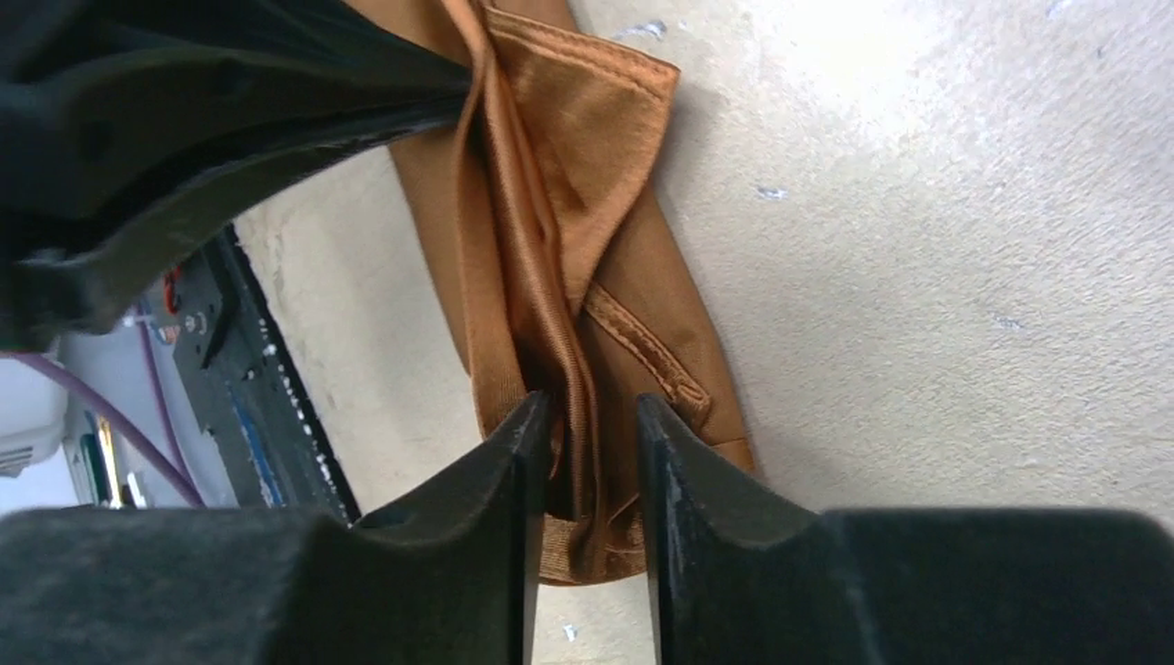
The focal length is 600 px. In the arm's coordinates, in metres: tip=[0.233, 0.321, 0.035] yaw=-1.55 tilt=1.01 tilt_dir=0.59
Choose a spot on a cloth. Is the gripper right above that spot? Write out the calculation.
Cloth: at (576, 317)
Spot straight below the gripper: (598, 402)
Error right in the picture ≈ -0.012 m
Error up in the picture ≈ 0.020 m
Picture right, in the arm's axes = (cos(yaw), sin(yaw)) = (cos(-1.55), sin(-1.55)) = (0.021, -1.000)
Picture up, in the arm's axes = (-sin(yaw), cos(yaw)) = (1.000, 0.021)
Move = error right × picture right + error up × picture up = -0.012 × (0.021, -1.000) + 0.020 × (1.000, 0.021) = (0.020, 0.012) m
New position = tip + move = (0.233, 0.321) + (0.020, 0.012) = (0.253, 0.333) m
Length of the move = √(0.020² + 0.012²) = 0.023 m
Lined up (within 0.02 m)? 0.023 ≥ 0.02, so no
